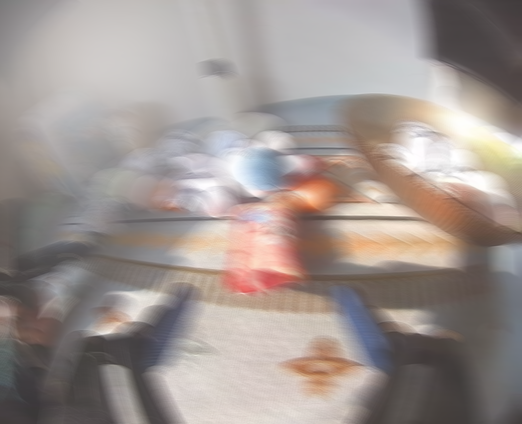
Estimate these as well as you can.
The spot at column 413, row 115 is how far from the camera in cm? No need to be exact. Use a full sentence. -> The camera sees the spot at column 413, row 115 at a depth of 21 cm.
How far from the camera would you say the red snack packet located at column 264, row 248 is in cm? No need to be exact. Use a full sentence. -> The camera is separated from the red snack packet located at column 264, row 248 by 13 cm.
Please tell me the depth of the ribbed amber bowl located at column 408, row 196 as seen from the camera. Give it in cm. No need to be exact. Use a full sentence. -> In camera coordinates, the ribbed amber bowl located at column 408, row 196 has a depth of 11 cm.
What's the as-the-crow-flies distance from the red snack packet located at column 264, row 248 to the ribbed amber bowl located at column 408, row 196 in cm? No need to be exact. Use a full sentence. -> The distance of the red snack packet located at column 264, row 248 from the ribbed amber bowl located at column 408, row 196 is about 11 cm.
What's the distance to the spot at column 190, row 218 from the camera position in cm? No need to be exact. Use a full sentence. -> The spot at column 190, row 218 sits 22 cm from the camera.
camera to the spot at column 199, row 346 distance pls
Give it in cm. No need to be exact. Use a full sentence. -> Looking through the camera, the spot at column 199, row 346 is about 13 cm away.
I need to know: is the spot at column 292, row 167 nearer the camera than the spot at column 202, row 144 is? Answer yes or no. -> yes
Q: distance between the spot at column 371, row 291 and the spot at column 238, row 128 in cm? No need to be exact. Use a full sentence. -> The segment joining the spot at column 371, row 291 and the spot at column 238, row 128 has a length of 32 cm.
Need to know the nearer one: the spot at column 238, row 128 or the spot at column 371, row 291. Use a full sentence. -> Between the spot at column 371, row 291 and the spot at column 238, row 128, the nearer to the camera turns out to be the spot at column 371, row 291.
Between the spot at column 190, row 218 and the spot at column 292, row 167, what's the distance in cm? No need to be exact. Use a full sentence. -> The vector from the spot at column 190, row 218 to the spot at column 292, row 167 has a length of 13 cm.
